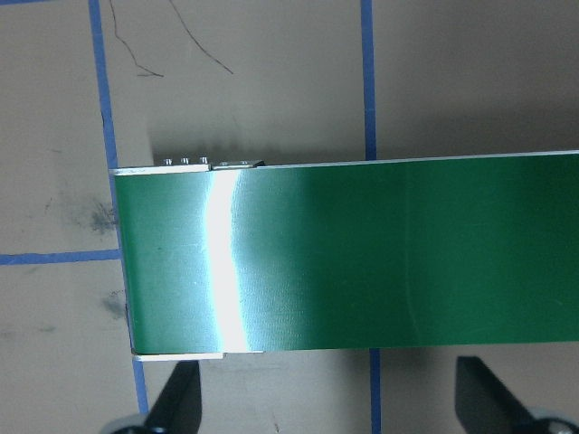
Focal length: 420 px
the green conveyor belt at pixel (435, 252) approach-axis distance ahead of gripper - 17 cm.
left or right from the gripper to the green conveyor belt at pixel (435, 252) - Right.
